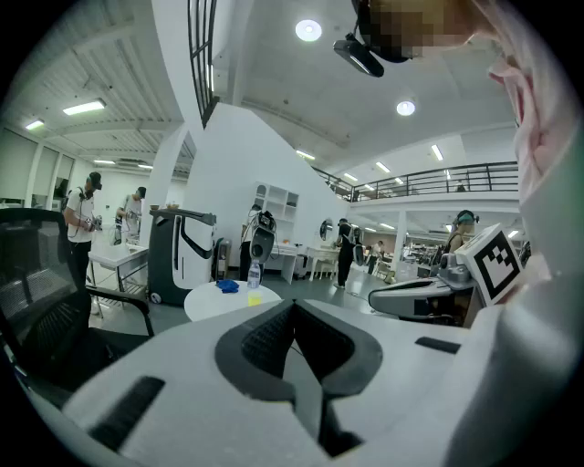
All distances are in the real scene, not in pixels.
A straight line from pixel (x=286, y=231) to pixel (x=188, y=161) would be 3.40m long.
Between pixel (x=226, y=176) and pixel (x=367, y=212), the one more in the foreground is pixel (x=226, y=176).
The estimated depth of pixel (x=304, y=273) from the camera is 2.94m.
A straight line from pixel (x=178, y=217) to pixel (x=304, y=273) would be 2.52m long.
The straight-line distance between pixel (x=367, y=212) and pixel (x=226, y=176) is 5.00m.
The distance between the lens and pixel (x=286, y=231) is 2.98m.
